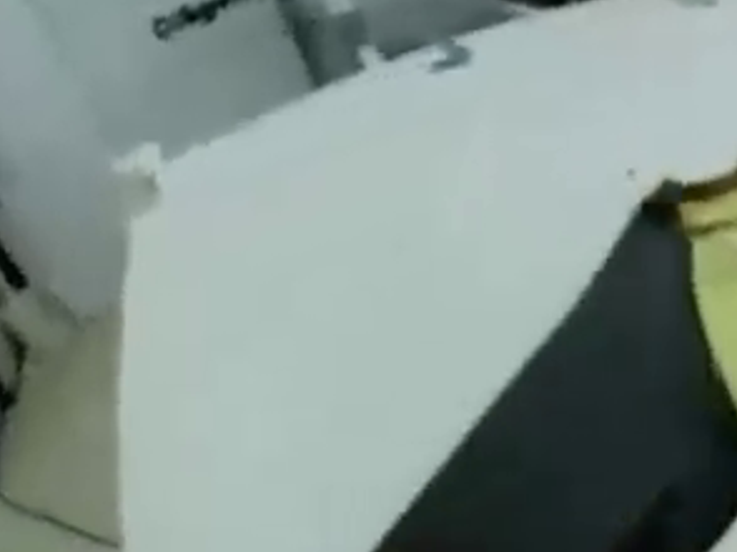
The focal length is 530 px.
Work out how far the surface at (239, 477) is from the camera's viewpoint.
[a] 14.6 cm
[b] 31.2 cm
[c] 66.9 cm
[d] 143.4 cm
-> [b] 31.2 cm
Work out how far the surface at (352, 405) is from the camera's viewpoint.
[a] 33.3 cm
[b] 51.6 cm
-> [a] 33.3 cm
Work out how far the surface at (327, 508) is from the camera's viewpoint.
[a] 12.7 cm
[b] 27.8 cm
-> [b] 27.8 cm
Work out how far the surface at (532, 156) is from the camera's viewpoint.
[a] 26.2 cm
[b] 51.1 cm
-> [b] 51.1 cm
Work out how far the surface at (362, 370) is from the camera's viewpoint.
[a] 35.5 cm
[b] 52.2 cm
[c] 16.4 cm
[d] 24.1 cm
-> [a] 35.5 cm
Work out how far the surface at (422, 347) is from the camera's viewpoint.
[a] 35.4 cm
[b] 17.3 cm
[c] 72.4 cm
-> [a] 35.4 cm
